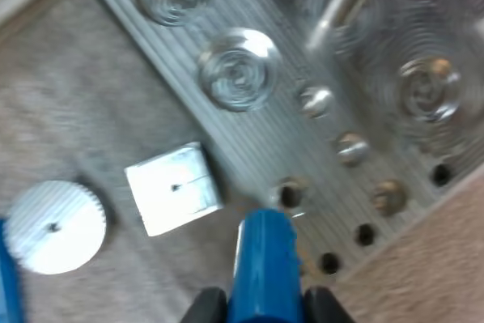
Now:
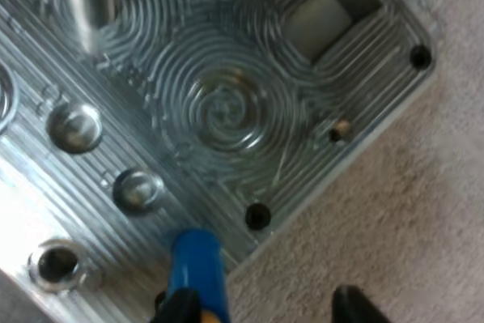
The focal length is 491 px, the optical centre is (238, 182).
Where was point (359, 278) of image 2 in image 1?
out of view
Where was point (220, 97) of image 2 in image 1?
[421, 80]
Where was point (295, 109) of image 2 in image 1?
[481, 91]
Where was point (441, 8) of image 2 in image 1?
out of view
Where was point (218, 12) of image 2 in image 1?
[426, 14]
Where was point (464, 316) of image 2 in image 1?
out of view
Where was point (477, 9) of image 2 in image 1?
out of view
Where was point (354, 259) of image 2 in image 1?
out of view
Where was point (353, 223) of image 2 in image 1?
out of view
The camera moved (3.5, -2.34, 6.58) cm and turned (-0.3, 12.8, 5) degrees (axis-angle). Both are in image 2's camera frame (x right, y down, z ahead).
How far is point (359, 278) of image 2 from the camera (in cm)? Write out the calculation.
Same point in image 1: out of view, so can't triangulate
Estimated depth ≈ 26.3 cm
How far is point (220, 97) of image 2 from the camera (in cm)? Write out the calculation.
Same point in image 1: (421, 80)
Lens distortion: small
Corrected for the turn = (421, 80) rotated by (0.3, -12.8, -5) degrees = (295, 73)
Parallax in x = 295 - 220 = 75 px
Pixels from centre = 295 - 238 = 57 px
Depth = (focal length * move right - pixels from centre * move ahead) / parallax = (491 * 3.5 - 57 * 6.58) / 75 = (1718.5 - 375.06) / 75 = 1343.44 / 75 = 17.9 cm
